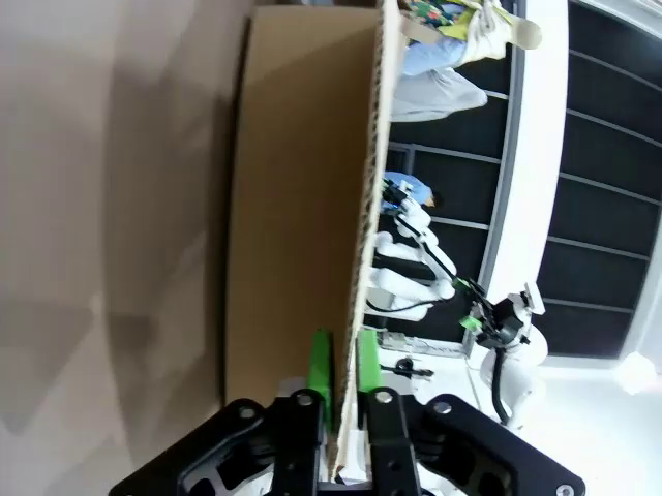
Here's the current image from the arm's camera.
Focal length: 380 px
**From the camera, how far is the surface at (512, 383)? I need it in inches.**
Estimated at 27.9 inches.

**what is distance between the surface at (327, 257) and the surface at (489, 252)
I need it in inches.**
I get 200.5 inches.

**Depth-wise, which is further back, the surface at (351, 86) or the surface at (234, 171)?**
The surface at (234, 171) is farther.

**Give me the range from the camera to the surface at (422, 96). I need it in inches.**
It's roughly 97.5 inches from the lens.

